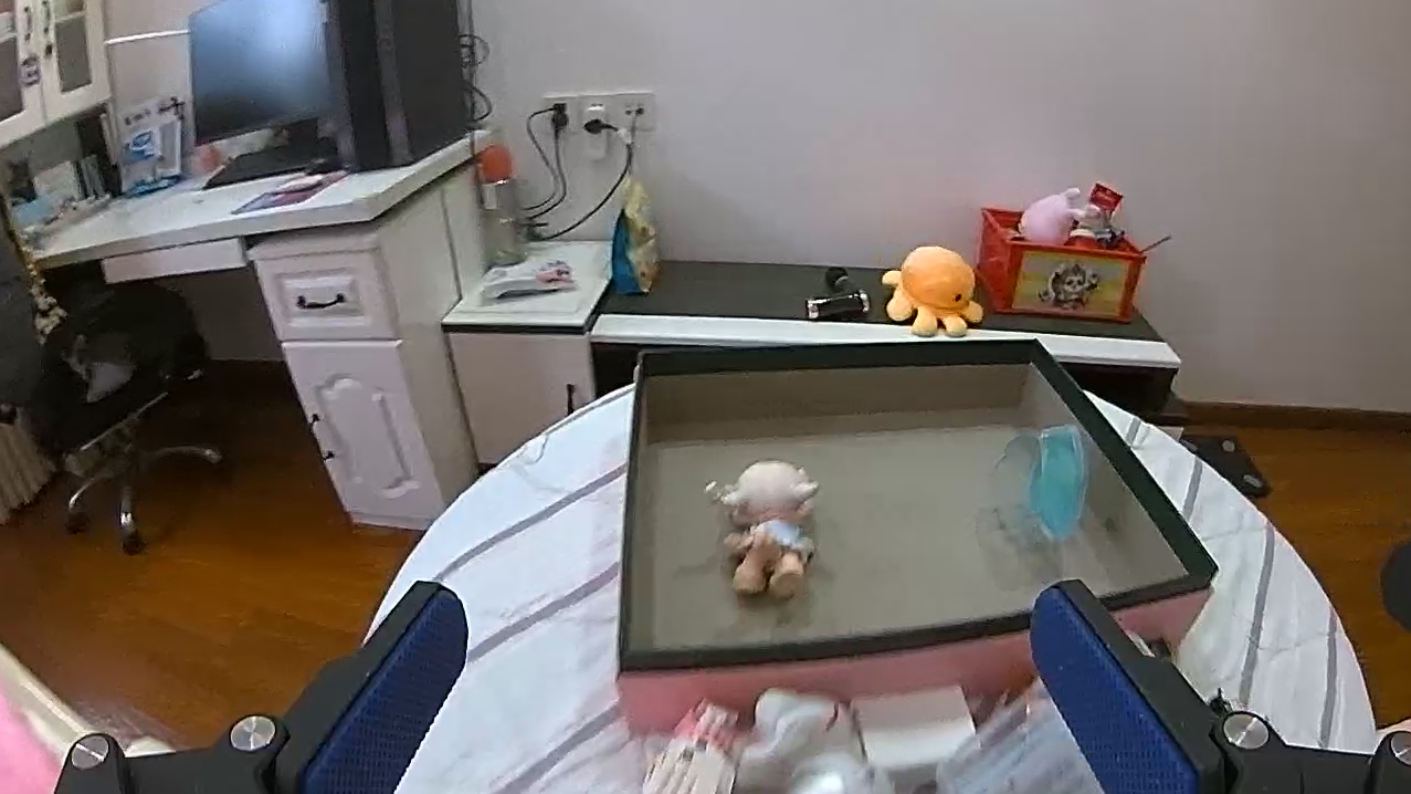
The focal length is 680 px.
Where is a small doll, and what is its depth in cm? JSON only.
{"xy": [768, 508], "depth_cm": 34.6}
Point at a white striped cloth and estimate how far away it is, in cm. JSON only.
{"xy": [523, 782], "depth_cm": 24.0}
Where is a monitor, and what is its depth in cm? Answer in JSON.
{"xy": [259, 68], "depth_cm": 115.2}
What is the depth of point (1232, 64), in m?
1.172
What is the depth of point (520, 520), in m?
0.377
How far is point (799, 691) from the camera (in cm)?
25.9
